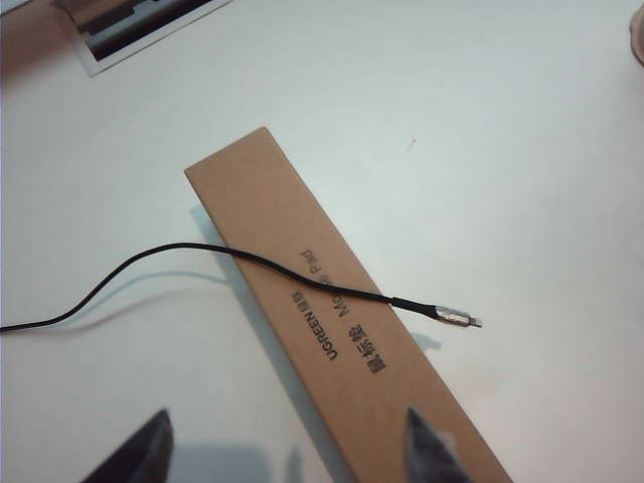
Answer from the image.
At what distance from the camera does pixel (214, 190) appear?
approximately 31.2cm
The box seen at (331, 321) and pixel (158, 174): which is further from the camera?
pixel (158, 174)
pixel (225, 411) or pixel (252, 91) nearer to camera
pixel (225, 411)
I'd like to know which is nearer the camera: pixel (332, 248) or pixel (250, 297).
pixel (332, 248)
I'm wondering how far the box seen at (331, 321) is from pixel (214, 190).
approximately 12.3cm
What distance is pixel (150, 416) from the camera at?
approximately 32.0cm
